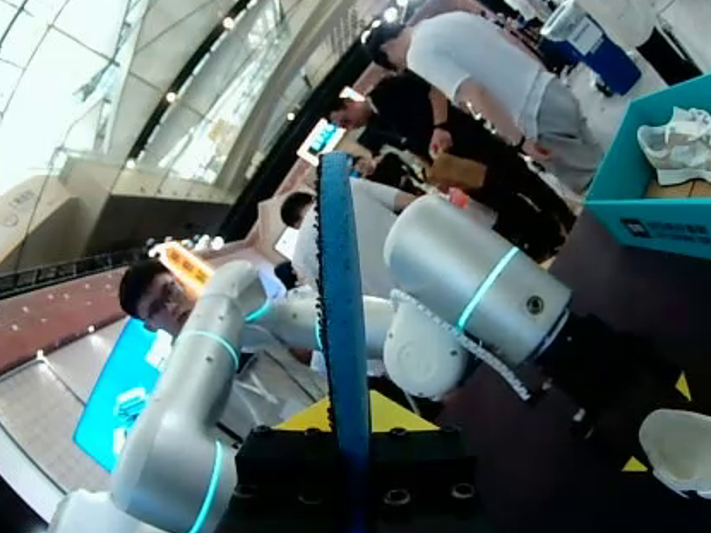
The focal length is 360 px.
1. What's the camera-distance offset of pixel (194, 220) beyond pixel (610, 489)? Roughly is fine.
6.5 m
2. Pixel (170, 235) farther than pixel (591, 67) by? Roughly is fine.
4.2 m
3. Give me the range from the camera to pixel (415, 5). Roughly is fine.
5.0 m
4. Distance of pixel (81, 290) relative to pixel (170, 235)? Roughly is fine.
3.3 m
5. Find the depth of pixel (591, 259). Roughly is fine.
0.7 m
